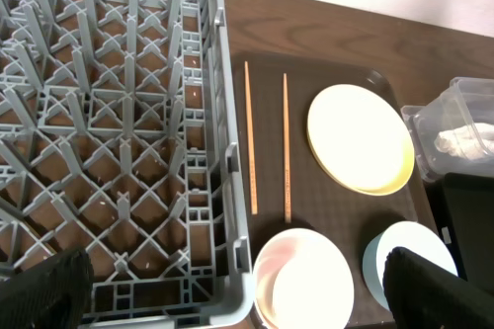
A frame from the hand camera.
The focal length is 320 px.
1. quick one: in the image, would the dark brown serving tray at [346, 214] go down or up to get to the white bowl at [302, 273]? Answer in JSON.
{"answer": "down"}
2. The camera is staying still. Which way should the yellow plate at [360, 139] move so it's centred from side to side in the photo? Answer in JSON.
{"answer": "left"}
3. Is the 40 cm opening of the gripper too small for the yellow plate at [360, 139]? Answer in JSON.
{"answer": false}
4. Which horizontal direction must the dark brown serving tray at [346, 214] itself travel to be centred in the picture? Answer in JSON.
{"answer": "left"}
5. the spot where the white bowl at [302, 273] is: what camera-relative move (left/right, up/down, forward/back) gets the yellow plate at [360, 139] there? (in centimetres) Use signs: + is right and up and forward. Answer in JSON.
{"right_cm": -12, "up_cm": -17, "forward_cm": -12}
